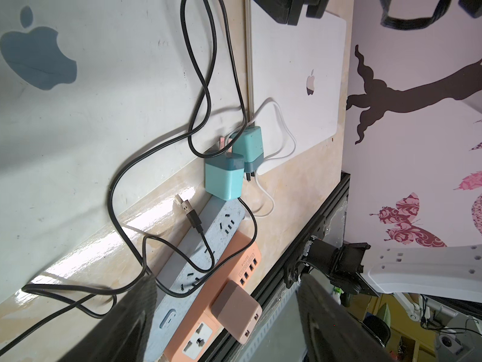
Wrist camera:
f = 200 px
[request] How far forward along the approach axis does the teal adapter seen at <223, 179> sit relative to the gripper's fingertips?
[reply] about 5.0in
